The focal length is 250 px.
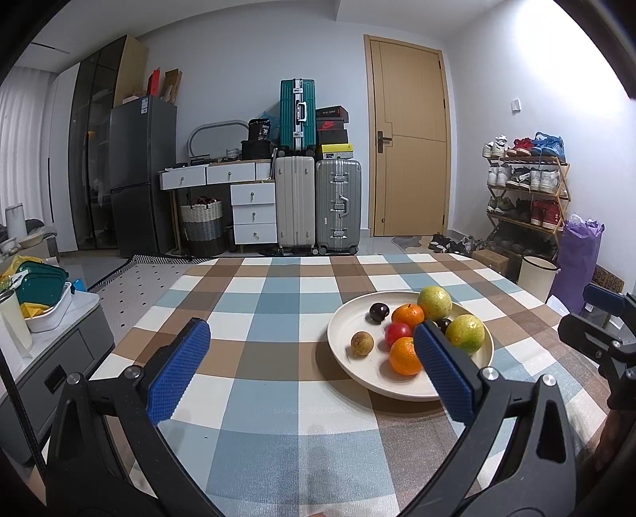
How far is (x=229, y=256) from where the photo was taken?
1875 mm

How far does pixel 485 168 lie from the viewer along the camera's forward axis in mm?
1743

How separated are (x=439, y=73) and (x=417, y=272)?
273.1 cm

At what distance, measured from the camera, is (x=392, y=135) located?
6.974 ft

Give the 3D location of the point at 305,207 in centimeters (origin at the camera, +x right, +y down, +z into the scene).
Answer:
(-4.9, -31.5, 182.1)

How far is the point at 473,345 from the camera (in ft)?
0.66

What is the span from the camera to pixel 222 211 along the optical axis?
193.1 centimetres

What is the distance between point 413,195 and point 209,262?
2.28 m

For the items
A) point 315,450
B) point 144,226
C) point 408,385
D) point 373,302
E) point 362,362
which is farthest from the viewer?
point 144,226

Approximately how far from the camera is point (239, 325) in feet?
1.01

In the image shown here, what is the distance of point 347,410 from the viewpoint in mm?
179

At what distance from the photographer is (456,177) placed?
2250 millimetres

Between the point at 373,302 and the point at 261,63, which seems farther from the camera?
the point at 261,63

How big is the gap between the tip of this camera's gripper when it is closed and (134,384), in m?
0.10

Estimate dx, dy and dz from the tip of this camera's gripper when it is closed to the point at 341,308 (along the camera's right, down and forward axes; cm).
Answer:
(3.8, 3.9, 17.1)

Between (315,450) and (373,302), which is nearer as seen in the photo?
(315,450)

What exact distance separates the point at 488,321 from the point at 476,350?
11.9cm

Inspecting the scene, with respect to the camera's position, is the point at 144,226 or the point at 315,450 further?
the point at 144,226

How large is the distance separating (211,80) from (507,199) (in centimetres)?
278.7

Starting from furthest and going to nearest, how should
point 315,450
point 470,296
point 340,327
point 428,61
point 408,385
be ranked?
1. point 428,61
2. point 470,296
3. point 340,327
4. point 408,385
5. point 315,450

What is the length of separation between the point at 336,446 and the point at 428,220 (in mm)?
2627

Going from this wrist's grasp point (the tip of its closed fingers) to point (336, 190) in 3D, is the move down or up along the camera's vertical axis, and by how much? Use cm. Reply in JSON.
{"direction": "up", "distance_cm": 47.2}

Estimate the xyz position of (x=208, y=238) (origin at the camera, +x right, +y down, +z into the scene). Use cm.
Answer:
(-82.3, -9.1, 182.7)

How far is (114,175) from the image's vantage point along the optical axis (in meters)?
1.55

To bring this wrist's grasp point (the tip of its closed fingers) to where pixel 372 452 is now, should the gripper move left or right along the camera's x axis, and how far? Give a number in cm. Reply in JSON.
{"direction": "right", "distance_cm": 4.6}

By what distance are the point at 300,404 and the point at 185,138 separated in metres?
2.50

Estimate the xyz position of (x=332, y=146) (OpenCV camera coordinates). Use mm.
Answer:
(161, -815, 1803)
